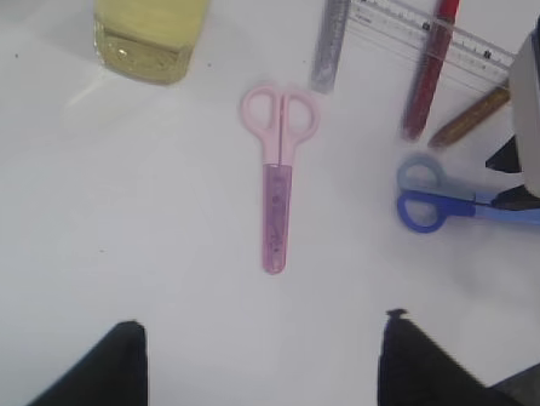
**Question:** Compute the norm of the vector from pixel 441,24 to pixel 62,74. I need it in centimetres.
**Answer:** Estimated: 26.8 centimetres.

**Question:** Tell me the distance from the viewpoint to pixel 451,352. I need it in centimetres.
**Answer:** Depth: 38.9 centimetres.

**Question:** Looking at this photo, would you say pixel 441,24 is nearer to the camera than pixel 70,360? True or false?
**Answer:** False.

